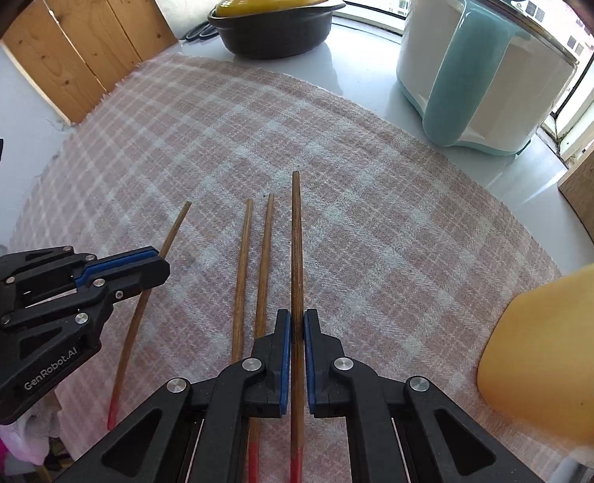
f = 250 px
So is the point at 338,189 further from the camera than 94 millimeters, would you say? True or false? True.
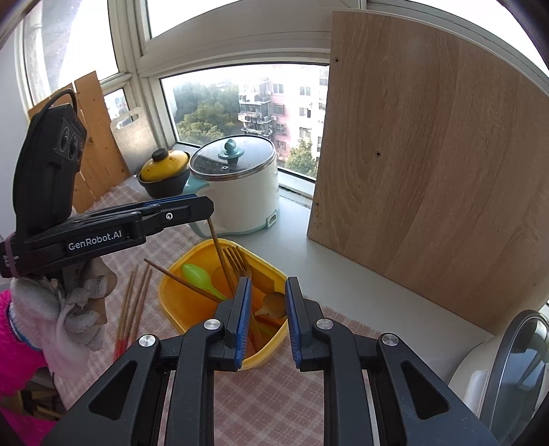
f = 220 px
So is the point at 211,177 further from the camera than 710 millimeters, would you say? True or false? False.
